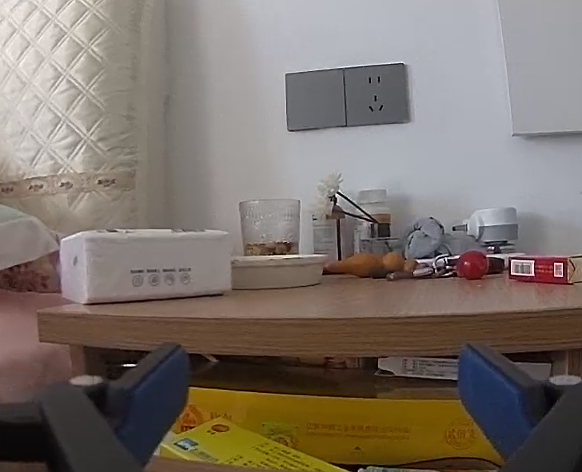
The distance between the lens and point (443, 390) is 39.3 centimetres.
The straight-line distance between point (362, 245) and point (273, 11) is 37.4 centimetres.
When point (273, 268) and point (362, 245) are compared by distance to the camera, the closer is point (273, 268).
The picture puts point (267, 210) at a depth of 71.8 centimetres.
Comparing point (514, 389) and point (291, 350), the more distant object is point (291, 350).
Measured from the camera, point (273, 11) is 83.2 centimetres away.
